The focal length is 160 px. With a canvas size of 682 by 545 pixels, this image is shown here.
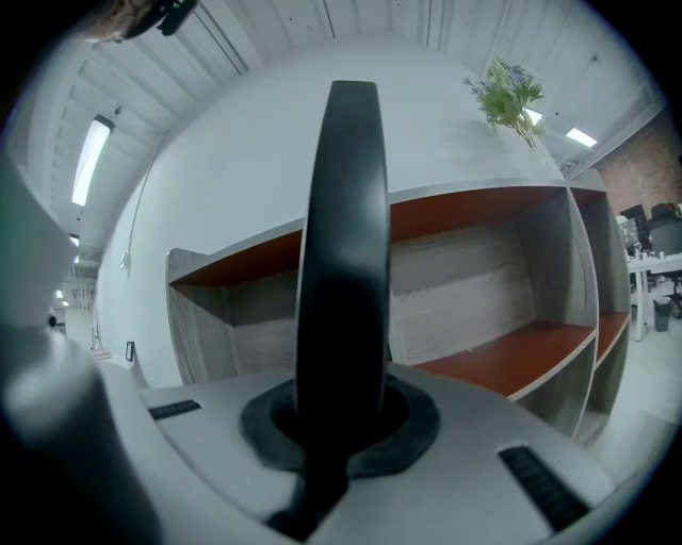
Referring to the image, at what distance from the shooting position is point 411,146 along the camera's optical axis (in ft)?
0.87

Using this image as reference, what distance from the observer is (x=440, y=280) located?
237 mm

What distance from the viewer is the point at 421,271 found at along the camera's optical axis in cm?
24.3

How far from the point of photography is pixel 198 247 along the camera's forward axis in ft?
1.13

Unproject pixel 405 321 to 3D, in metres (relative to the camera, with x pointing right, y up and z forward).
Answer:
(0.100, -0.075, 0.240)

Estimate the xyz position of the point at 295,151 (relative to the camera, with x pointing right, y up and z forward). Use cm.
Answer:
(-10.8, 28.5, 31.2)

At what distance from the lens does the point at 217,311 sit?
0.873ft

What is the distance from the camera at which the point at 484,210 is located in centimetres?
16.4

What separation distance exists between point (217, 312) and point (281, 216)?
0.748 ft

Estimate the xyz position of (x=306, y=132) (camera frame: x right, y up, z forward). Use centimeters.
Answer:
(-8.9, 35.1, 31.6)

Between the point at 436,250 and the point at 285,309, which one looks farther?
the point at 285,309

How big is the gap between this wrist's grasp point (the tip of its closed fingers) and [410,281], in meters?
0.18

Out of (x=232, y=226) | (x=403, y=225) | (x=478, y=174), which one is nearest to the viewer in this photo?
(x=403, y=225)

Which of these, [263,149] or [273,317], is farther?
[263,149]

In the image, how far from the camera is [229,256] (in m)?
0.16

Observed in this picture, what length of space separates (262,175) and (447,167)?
40.0 centimetres

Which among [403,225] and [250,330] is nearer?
[403,225]

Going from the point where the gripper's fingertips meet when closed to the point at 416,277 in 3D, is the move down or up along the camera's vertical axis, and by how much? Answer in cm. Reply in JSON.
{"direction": "up", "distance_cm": 4.9}

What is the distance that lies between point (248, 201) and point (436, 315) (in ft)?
1.45

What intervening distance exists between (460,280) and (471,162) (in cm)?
25.5

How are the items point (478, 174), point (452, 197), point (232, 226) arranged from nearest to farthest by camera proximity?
1. point (452, 197)
2. point (478, 174)
3. point (232, 226)

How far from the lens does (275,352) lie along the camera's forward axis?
27.2cm

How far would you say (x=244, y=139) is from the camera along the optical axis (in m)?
0.36

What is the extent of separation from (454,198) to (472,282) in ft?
0.56

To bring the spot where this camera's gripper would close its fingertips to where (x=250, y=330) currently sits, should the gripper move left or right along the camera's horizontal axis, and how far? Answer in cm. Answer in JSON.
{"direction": "left", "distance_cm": 17.4}

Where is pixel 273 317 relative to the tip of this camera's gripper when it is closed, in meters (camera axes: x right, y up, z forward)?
(-0.120, -0.027, 0.173)

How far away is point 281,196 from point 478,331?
1.469 feet
